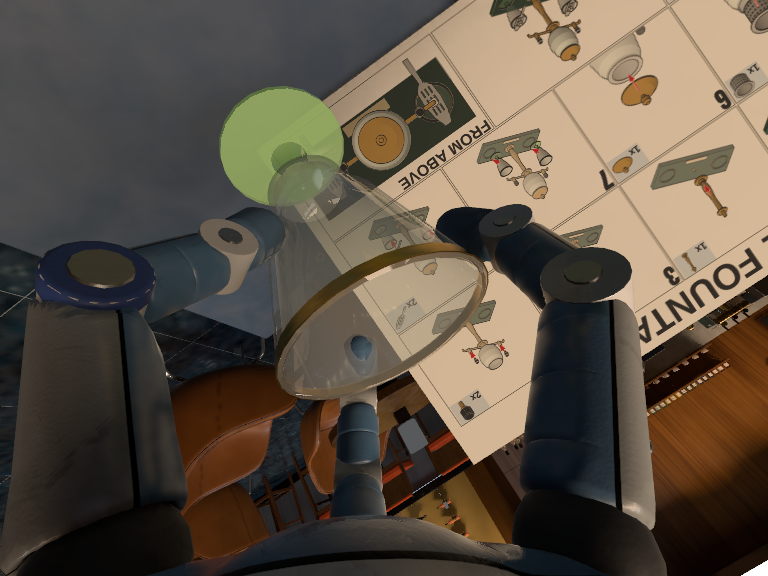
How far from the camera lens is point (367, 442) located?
0.434 ft

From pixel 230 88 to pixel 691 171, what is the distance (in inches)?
13.26

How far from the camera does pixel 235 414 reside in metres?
1.02

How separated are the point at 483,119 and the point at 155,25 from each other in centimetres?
21.5

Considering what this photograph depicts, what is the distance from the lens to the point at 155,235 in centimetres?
27.7

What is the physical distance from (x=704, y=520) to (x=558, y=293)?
8.14 metres

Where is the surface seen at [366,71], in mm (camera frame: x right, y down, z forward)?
(-13, -166, 254)

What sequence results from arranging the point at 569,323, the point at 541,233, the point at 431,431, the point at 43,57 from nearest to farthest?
the point at 569,323
the point at 541,233
the point at 43,57
the point at 431,431

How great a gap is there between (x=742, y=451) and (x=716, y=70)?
26.696ft

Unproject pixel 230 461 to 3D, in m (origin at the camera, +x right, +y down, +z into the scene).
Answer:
(-0.657, 0.742, 1.418)

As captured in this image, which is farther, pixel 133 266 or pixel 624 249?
pixel 624 249

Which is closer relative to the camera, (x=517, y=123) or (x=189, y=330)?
(x=517, y=123)

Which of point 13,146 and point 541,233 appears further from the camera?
point 13,146

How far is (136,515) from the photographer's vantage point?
0.04m

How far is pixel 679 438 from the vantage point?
5.73 metres

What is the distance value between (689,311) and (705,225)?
0.07 metres

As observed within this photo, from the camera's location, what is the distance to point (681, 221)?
248 mm

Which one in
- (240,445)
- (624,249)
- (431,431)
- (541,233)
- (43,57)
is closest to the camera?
(541,233)

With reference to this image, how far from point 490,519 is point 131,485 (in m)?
7.78

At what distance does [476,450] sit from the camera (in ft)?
0.85

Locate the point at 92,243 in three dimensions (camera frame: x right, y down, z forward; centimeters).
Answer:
(-5.9, -0.9, 6.7)

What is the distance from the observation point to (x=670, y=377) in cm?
608.3

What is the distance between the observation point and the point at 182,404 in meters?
1.02
